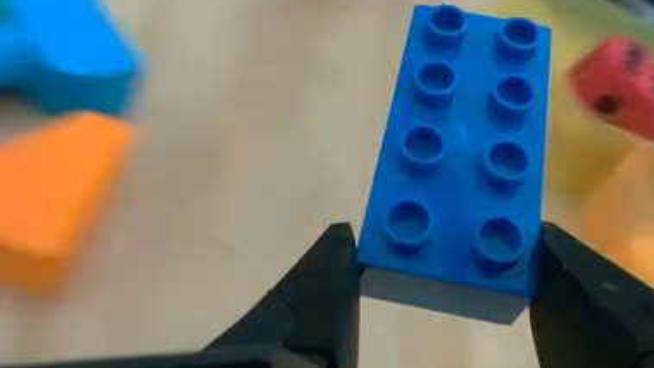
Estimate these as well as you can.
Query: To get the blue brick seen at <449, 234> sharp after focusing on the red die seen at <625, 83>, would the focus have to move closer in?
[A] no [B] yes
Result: B
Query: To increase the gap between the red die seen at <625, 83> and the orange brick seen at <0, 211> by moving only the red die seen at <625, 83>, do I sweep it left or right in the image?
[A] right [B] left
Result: A
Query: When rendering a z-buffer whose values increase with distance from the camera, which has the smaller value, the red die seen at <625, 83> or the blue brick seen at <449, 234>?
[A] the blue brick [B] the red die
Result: A
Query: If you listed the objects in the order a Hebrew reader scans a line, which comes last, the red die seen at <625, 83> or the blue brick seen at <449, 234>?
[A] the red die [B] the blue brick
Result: B
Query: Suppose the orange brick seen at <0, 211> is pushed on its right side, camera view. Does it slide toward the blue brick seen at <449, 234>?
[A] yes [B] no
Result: B
